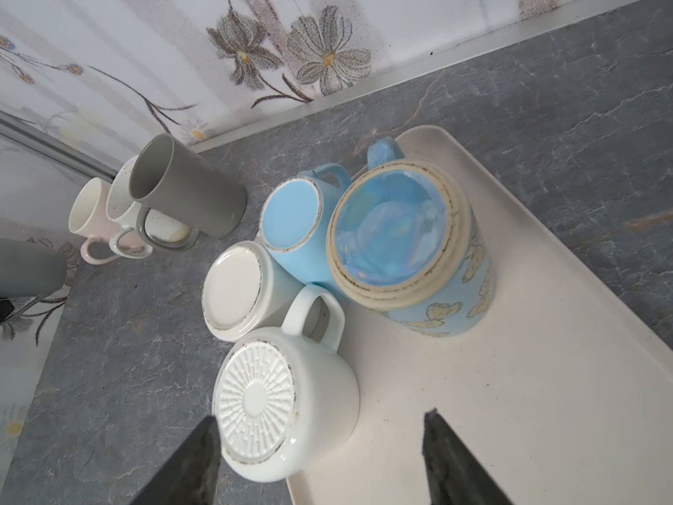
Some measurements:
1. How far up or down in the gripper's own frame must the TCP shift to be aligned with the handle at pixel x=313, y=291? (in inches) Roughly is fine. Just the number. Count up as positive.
-2
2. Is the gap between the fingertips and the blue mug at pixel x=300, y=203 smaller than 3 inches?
No
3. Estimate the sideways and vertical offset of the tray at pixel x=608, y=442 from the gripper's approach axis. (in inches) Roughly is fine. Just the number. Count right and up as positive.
+7, -3
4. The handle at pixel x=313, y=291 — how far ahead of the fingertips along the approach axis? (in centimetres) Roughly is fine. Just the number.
15
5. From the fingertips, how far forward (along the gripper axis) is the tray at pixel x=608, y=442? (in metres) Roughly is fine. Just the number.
0.06
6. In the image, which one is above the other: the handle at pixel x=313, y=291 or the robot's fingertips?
The handle at pixel x=313, y=291
